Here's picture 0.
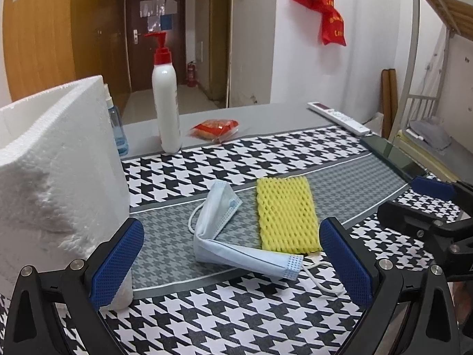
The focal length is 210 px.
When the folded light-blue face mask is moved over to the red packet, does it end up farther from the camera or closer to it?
farther
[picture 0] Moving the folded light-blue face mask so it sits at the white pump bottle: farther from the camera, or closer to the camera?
farther
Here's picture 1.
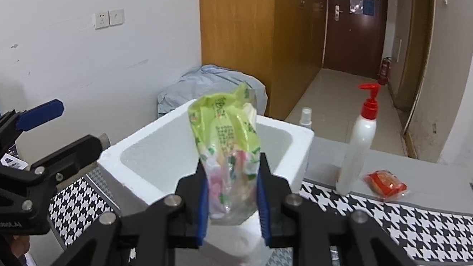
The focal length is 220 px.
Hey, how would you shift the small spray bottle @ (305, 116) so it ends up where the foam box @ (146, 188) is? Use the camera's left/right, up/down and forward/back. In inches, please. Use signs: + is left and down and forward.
7.9, 1.8, -8.0
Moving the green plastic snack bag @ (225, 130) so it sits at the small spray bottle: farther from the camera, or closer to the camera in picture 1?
farther
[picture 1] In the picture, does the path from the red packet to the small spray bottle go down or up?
up
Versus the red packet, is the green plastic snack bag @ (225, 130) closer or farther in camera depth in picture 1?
closer
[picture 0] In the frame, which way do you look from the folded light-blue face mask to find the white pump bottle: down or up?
up
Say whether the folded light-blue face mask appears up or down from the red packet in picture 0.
down
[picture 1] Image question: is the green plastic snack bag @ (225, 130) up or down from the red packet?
up
